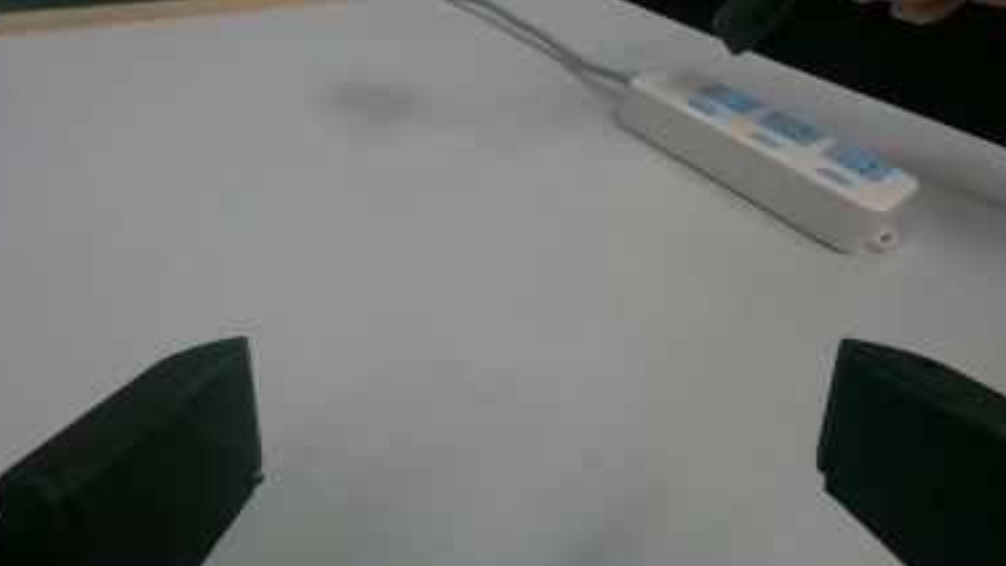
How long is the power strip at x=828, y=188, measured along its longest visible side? 6.5 inches.
